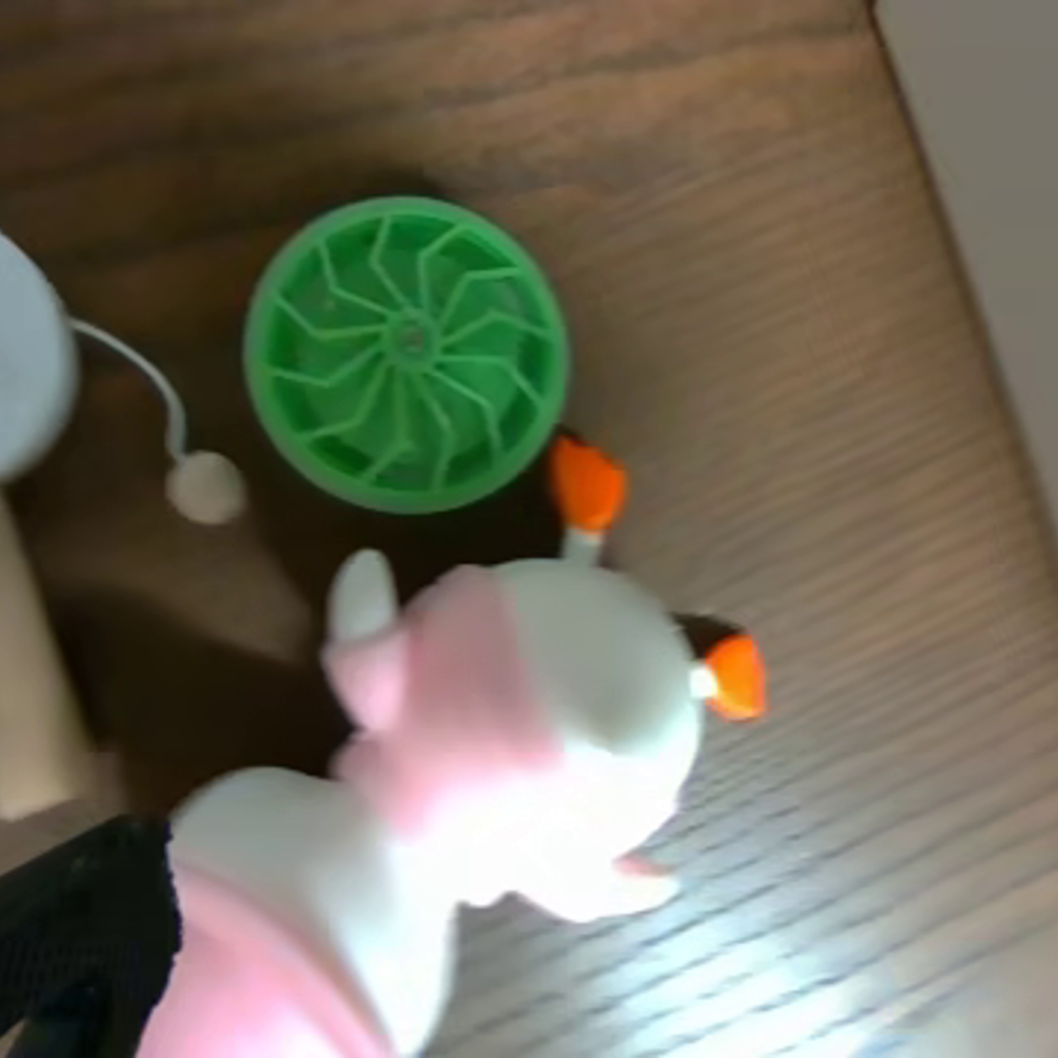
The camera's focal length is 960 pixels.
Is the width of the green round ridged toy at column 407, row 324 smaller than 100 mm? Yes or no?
Yes.
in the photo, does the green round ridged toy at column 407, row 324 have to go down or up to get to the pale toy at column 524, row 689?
down
